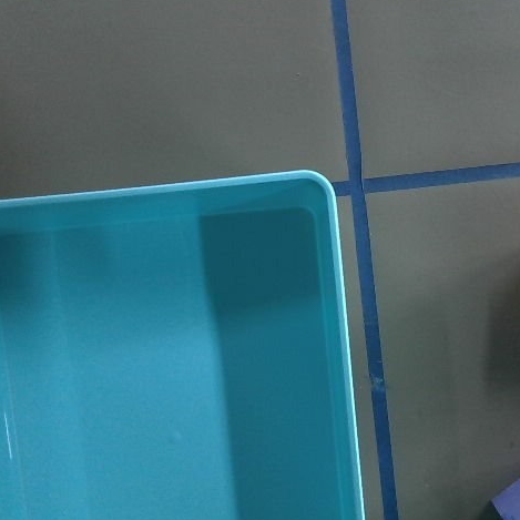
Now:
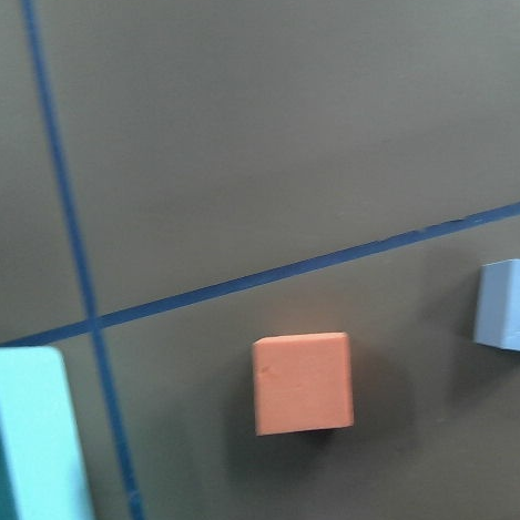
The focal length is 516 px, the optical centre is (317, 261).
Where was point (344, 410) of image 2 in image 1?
out of view
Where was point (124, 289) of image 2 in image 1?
[398, 153]
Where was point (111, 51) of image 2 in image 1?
out of view
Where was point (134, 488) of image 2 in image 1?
[381, 375]
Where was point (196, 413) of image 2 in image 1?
[459, 306]
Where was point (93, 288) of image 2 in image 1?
[362, 146]
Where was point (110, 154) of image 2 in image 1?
out of view
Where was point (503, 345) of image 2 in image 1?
out of view
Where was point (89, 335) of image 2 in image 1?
[350, 199]
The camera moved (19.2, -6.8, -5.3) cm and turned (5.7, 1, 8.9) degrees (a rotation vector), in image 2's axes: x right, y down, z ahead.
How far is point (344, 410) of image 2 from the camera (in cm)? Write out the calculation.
In image 1: out of view, so can't triangulate
Estimated depth ~ 34.6 cm
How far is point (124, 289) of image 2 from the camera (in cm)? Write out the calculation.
In image 1: (398, 153)
Lens distortion: small
With the camera's turn undone = (398, 153) rotated by (-5.7, -1, -8.9) degrees = (374, 195)
Shift in x = 374 - 124 = 250 px
Pixels from centre = 374 - 317 = 57 px
Depth = (focal length * move right - pixels from centre * move ahead) / shift = (516 * 19.2 - 57 * (-5.3)) / 250 = (9907.2 - (-302.1)) / 250 = 10209.3 / 250 = 40.8 cm
